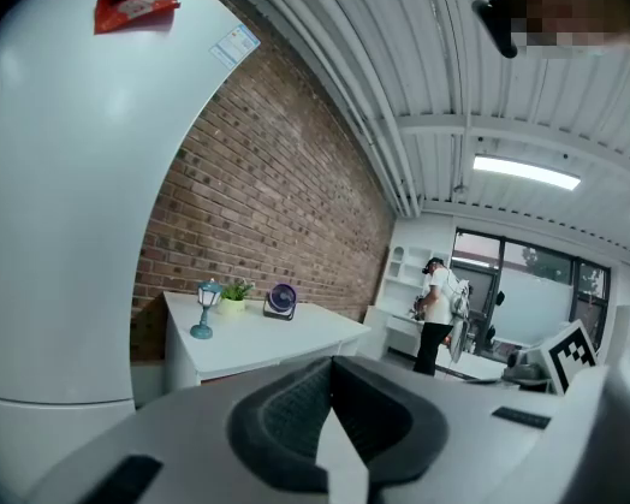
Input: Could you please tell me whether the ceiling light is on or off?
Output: The ceiling light is on.
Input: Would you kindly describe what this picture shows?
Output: A wide-angle view of a room with a brick wall, white furniture, a large pale appliance-like panel on the left, and a person standing near the windows at the back.
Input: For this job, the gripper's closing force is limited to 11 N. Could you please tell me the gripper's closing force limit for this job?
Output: 11 N
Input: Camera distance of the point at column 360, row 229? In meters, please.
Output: 2.13 m
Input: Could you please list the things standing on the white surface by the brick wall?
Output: A lantern-style lamp, a potted plant and a small fan.
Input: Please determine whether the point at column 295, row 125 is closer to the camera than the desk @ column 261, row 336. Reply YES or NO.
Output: NO
